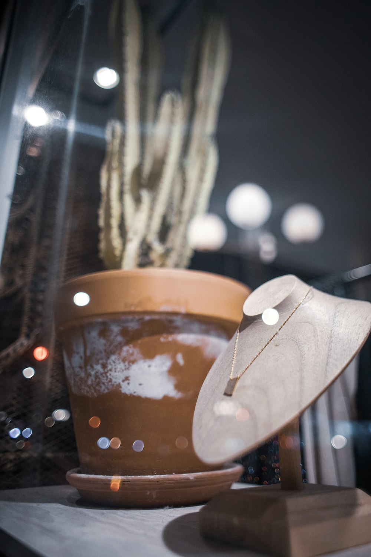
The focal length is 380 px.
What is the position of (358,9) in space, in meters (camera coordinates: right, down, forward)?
(0.54, -0.83, 1.17)

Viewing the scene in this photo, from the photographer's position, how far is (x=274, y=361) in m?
0.40

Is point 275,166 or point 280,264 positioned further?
point 280,264

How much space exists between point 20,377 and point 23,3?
701 millimetres

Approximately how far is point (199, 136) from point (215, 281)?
0.48 m

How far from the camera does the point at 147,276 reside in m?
0.58

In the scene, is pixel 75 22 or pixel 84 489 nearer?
pixel 84 489

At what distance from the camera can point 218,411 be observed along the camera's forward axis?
0.37 metres

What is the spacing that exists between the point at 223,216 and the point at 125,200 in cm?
174

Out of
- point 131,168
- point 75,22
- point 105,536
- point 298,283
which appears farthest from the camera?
point 131,168

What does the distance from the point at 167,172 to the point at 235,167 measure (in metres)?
1.32

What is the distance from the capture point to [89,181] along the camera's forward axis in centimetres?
109

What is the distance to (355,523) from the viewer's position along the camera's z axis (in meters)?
0.36

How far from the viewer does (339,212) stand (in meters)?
2.56

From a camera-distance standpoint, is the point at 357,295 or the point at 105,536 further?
the point at 357,295

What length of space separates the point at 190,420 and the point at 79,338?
216 mm

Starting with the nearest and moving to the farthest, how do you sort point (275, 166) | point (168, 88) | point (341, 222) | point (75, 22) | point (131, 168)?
point (75, 22), point (131, 168), point (168, 88), point (275, 166), point (341, 222)

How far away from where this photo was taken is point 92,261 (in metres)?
1.01

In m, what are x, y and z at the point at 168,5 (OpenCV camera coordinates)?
(-0.05, -0.86, 1.19)

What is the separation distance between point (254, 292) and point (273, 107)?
4.62ft

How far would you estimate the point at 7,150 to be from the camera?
0.56 m

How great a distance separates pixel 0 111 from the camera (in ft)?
1.87

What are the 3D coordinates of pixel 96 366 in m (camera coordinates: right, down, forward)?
(-0.14, 0.13, 0.57)
